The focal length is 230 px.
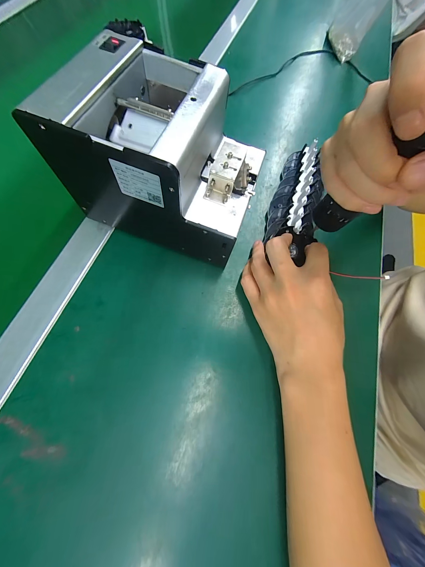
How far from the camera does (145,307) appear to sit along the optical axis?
265 mm

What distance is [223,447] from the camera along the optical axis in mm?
235

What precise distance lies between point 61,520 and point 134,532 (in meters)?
0.058

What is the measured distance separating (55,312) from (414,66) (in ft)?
1.086

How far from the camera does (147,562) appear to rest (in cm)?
21.3

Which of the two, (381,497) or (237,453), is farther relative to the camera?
(381,497)

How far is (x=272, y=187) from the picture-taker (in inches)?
12.55

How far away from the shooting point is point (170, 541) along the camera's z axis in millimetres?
219

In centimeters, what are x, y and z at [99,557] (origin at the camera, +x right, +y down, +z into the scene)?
(-8.6, 20.4, 21.0)

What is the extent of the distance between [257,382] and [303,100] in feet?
1.560

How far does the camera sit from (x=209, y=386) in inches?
9.76

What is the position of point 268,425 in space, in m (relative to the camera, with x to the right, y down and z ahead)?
(0.055, 0.131, 0.240)

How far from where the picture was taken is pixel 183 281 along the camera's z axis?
0.275m

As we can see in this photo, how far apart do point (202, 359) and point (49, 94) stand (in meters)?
0.258

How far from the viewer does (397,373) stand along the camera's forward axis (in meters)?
0.278

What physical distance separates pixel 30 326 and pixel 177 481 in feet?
0.659

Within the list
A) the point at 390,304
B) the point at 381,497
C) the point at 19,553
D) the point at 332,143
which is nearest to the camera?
the point at 332,143

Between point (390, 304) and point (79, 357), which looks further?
point (390, 304)

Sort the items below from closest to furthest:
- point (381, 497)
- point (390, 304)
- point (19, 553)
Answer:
point (19, 553)
point (390, 304)
point (381, 497)

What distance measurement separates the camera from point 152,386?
9.55 inches

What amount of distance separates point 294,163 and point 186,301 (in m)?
0.262

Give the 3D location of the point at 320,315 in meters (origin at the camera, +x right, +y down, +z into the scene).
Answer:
(0.093, 0.024, 0.199)
